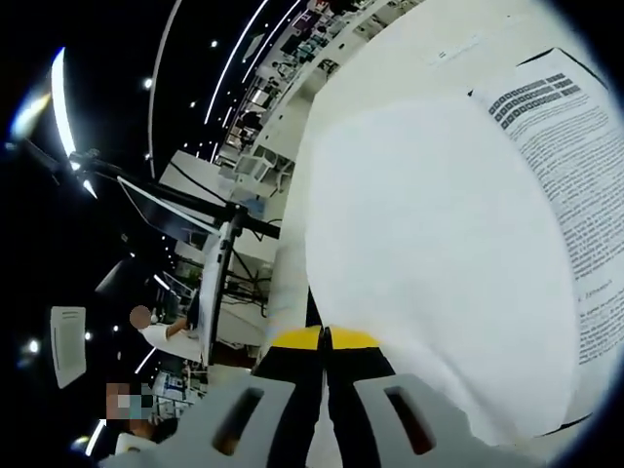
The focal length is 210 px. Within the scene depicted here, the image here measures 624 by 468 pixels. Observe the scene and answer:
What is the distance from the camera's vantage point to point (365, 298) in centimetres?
19.6

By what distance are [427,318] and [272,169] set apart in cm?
314.6

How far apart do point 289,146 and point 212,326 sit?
2552 mm

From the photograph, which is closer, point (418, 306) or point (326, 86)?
point (418, 306)

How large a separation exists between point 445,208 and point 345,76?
25.83 inches

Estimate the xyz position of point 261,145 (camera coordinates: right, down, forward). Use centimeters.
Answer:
(-80.7, -127.4, 255.1)

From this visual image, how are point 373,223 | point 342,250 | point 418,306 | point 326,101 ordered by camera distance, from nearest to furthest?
1. point 418,306
2. point 373,223
3. point 342,250
4. point 326,101

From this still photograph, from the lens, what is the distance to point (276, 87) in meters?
4.481

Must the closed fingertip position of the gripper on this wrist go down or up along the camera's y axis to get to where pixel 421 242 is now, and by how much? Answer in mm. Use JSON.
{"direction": "up", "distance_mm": 58}

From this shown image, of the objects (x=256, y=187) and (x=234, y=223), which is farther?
(x=256, y=187)

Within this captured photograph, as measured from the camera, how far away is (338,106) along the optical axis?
0.471 m

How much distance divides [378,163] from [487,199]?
0.530 feet

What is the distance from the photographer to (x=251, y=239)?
73.98 inches

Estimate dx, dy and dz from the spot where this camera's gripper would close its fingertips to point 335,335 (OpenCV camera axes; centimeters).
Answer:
(0.4, -1.1, -2.7)

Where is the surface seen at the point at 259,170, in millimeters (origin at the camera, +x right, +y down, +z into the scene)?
(-908, -1021, 2873)

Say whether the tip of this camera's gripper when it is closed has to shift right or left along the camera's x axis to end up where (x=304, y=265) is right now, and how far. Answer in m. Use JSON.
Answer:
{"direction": "left", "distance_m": 0.030}

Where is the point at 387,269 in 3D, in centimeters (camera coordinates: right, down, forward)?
(6.3, 2.9, 18.5)

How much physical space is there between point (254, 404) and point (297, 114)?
8.396 ft

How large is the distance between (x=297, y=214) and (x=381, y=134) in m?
0.237

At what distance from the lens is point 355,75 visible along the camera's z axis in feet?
1.529

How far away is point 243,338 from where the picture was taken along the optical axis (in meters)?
1.505

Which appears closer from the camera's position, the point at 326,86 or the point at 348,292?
the point at 348,292

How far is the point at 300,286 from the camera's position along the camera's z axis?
32.1 centimetres

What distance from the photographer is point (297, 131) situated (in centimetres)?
224.5

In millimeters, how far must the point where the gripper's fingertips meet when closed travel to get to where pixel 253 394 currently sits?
77

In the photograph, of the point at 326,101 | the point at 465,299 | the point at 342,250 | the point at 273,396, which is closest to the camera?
the point at 273,396

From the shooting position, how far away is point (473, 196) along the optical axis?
0.127m
